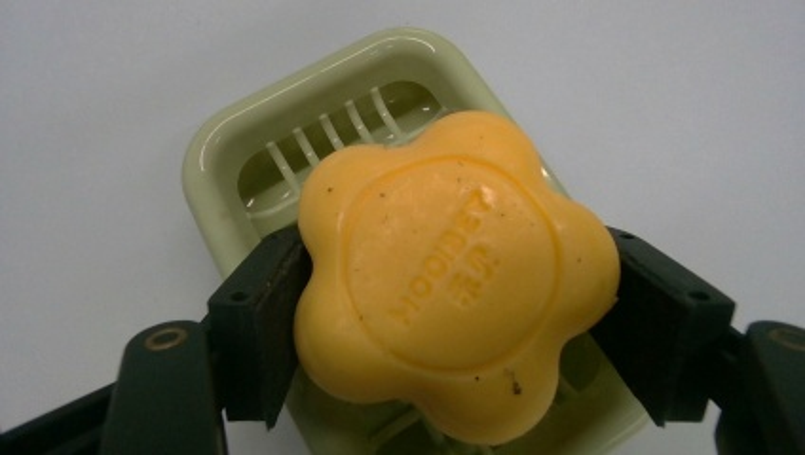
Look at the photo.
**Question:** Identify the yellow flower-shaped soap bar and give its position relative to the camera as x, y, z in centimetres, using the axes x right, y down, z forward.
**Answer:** (1.0, 0.5, 6.6)

